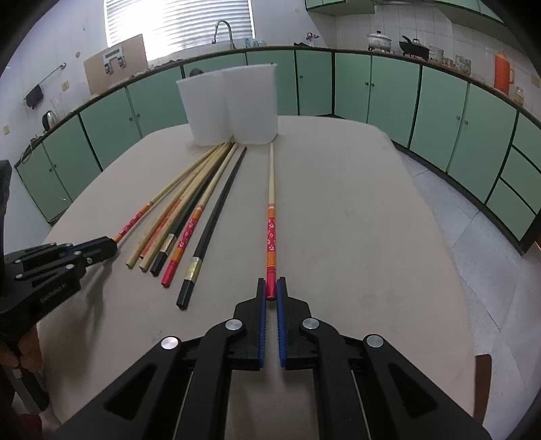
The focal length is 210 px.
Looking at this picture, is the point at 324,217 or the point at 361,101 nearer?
the point at 324,217

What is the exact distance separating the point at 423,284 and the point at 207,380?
147mm

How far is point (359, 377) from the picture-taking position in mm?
60

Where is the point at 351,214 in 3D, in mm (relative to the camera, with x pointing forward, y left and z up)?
(174, -71, 14)

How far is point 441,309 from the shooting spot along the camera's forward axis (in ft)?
0.330

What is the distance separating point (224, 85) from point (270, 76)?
0.214ft

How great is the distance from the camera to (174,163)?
0.286m

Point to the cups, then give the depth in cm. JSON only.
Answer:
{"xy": [250, 102], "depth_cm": 24.5}

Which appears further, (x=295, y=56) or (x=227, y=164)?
(x=295, y=56)

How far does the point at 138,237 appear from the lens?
0.179 meters

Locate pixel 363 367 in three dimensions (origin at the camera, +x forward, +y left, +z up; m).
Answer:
(0.061, -0.035, -0.052)

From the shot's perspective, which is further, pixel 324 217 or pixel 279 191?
pixel 279 191

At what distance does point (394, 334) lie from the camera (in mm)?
98

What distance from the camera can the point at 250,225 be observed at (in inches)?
6.91

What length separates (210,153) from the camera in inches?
11.53

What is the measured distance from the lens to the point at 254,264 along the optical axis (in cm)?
14.7

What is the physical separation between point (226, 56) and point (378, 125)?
1344 mm

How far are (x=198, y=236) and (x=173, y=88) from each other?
1566mm

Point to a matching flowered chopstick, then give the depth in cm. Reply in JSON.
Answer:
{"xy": [271, 234], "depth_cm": 16.0}
